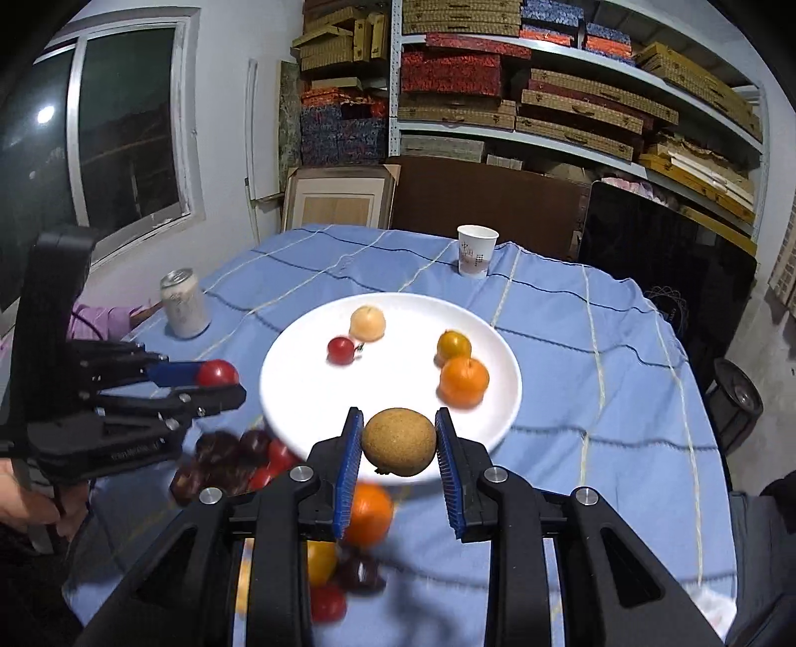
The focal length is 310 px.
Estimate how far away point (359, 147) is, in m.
1.361
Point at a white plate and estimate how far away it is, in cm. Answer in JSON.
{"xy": [308, 394], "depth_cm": 29.4}
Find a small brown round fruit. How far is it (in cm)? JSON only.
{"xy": [399, 439], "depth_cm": 10.7}
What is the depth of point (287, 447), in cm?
22.7
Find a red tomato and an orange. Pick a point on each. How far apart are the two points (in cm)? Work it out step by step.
Red tomato: pixel (217, 372), depth ≈ 17.2 cm
Orange: pixel (462, 378), depth ≈ 27.4 cm
Offset across the image ≈ 17.6 cm
Depth offset = 27.4 − 17.2 = 10.2 cm
Straight-line distance = √(offset across the image² + depth offset²) = √(17.6² + 10.2²) = 20.3 cm
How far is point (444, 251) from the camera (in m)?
0.621
